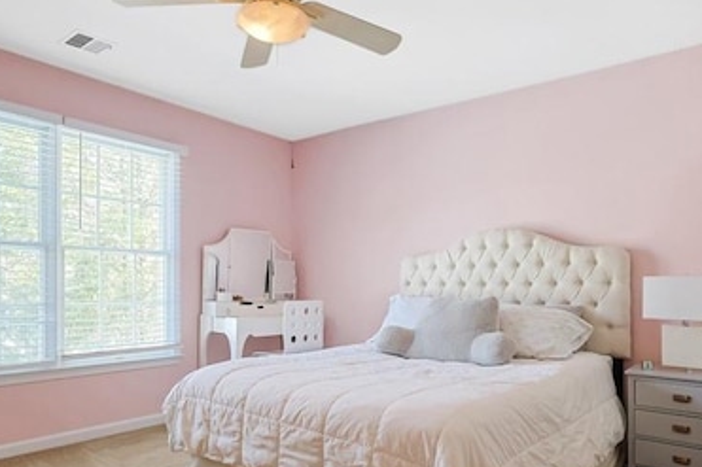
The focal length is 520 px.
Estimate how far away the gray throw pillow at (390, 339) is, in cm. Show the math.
Endpoints: (371, 341), (413, 341)
Actual size: about 26.4 cm
Apparent size = 413 - 371 = 42 px
Depth = focal length * actual size / apparent size = 520 * 26.4 / 42 = 326.9 cm
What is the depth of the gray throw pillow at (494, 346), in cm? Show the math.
Endpoints: (469, 350), (515, 350)
Actual size: about 26.2 cm
Apparent size = 515 - 469 = 46 px
Depth = focal length * actual size / apparent size = 520 * 26.2 / 46 = 296.2 cm
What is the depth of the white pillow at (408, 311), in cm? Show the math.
Endpoints: (382, 326), (434, 298)
Actual size: about 41.2 cm
Apparent size = sqrt((434 - 382)^2 + (326 - 298)^2) = 59 px
Depth = focal length * actual size / apparent size = 520 * 41.2 / 59 = 363.1 cm
